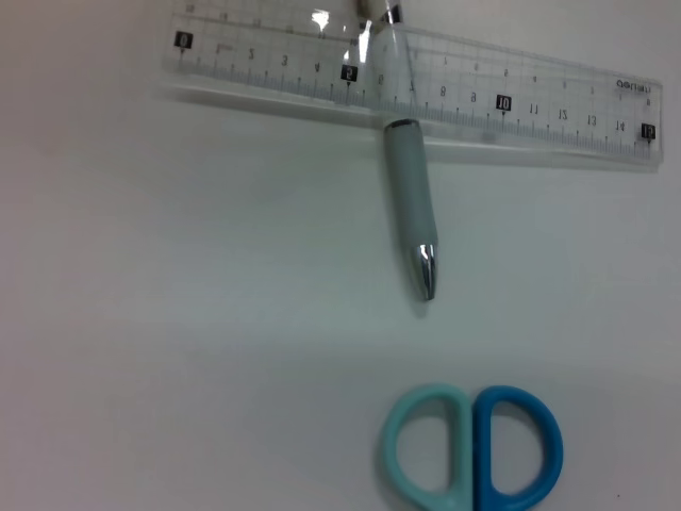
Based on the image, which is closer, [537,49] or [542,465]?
[542,465]

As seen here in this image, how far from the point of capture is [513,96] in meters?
0.217

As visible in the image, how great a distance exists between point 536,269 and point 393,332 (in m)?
0.050

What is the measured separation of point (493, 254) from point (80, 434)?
136 mm

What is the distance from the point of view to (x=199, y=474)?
0.622 ft

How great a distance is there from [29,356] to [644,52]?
22.2 centimetres

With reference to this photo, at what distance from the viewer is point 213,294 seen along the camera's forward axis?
0.200m

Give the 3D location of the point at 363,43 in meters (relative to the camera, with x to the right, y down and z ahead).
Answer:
(0.010, -0.069, 0.210)

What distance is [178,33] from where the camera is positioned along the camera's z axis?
19.4cm

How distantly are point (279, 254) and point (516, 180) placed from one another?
81 millimetres

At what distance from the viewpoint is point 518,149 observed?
0.215 metres

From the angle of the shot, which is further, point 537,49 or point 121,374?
point 537,49

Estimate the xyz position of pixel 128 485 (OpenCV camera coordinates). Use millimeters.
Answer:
(-59, 66, 188)

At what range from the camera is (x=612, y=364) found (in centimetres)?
20.2

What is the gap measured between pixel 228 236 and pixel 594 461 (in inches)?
5.14

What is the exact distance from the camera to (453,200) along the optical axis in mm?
210

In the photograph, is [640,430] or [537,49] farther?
[537,49]

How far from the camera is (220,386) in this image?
0.195 m

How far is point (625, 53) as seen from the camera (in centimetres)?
22.3

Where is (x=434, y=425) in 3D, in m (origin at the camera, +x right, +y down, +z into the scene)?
(0.030, 0.050, 0.196)
